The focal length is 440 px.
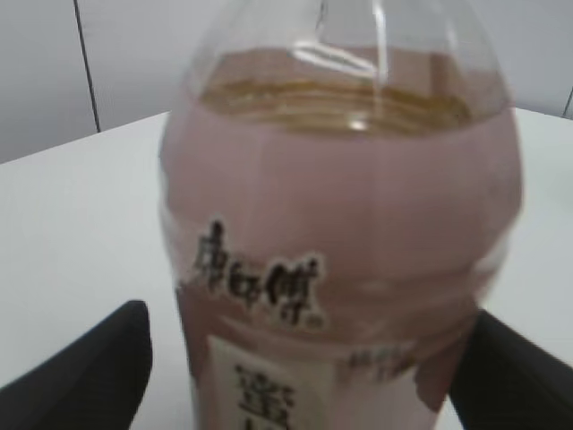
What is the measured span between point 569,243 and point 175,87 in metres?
0.49

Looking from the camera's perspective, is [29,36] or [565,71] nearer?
[29,36]

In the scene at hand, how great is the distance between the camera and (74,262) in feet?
0.94

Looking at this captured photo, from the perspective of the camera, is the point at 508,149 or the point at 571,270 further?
the point at 508,149

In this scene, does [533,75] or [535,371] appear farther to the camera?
[533,75]

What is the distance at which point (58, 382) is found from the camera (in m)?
0.08

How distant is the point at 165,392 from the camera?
0.671 ft

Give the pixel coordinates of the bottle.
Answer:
[340,223]

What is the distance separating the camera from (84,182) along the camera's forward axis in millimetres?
379

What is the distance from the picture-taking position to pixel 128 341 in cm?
9.6

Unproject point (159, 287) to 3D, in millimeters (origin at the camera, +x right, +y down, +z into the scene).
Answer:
(-76, 52, 266)

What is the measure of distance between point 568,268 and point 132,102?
49.8 centimetres

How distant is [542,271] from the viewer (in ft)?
0.96

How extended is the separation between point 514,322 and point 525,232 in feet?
0.34

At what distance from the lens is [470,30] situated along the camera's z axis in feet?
1.96

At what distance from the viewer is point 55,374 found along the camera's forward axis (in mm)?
78

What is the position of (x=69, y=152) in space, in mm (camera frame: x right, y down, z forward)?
(-210, -46, 429)
